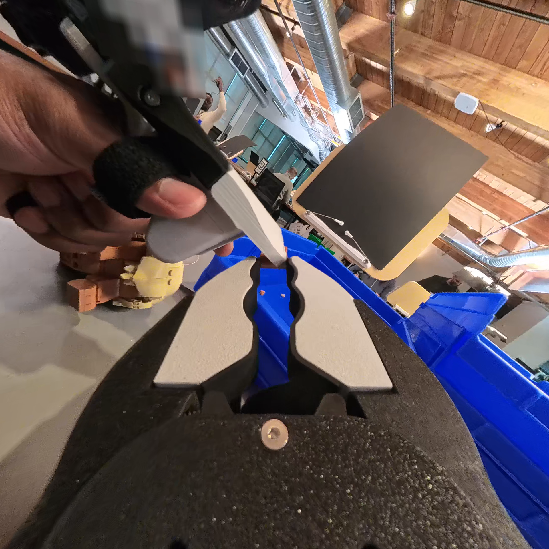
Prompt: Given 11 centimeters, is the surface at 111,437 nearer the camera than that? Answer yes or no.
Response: yes

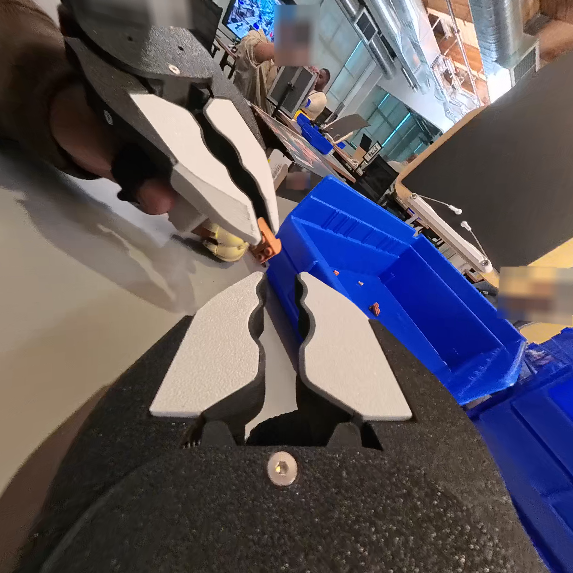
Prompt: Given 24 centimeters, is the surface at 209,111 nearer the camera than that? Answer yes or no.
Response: yes

